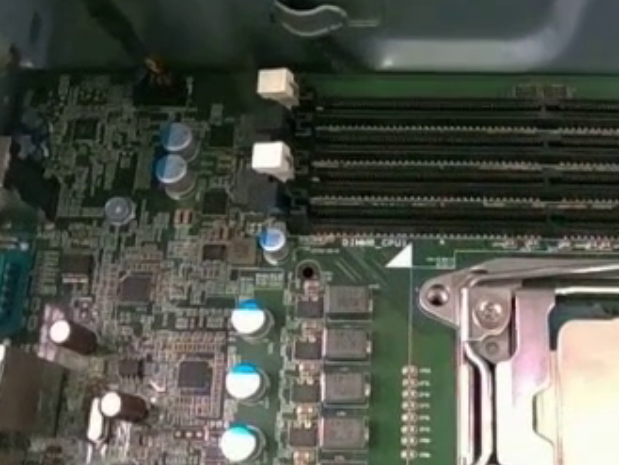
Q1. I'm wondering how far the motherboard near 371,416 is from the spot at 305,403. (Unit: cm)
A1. 1.6 cm

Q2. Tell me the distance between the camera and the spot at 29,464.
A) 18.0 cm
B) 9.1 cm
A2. A) 18.0 cm

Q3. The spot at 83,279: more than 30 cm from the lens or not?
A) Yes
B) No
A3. B) No

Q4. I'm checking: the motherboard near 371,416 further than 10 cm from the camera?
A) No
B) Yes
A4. B) Yes

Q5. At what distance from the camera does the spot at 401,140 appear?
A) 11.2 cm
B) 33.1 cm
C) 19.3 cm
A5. C) 19.3 cm

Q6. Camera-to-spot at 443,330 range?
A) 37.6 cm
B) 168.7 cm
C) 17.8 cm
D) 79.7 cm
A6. C) 17.8 cm

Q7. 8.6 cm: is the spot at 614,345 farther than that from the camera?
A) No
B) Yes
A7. B) Yes

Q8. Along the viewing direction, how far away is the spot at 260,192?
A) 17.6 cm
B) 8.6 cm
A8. A) 17.6 cm

